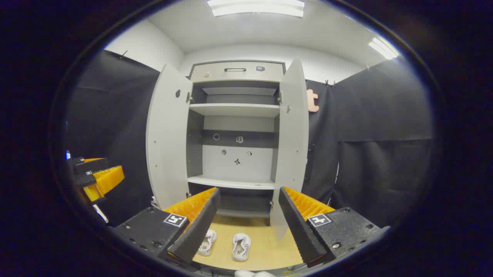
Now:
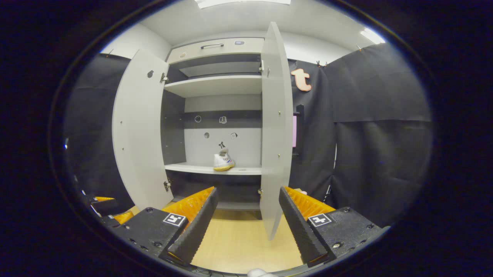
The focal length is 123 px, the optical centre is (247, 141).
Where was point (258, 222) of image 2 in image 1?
[267, 228]
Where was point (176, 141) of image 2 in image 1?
[196, 156]
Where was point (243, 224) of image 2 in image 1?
[253, 230]
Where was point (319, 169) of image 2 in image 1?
[322, 183]
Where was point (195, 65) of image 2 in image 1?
[217, 87]
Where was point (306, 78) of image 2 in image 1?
[314, 99]
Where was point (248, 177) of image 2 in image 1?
[262, 191]
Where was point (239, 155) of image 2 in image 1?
[253, 171]
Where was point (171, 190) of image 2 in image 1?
hidden
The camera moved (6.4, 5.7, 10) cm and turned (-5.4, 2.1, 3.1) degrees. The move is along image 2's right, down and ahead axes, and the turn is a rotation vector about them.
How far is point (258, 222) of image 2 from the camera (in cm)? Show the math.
Same point in image 1: (267, 228)
Lens distortion: too large to triangulate
Depth: about 50.1 cm
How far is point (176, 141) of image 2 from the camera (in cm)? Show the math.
Same point in image 1: (196, 156)
Lens distortion: too large to triangulate
Depth: about 62.9 cm
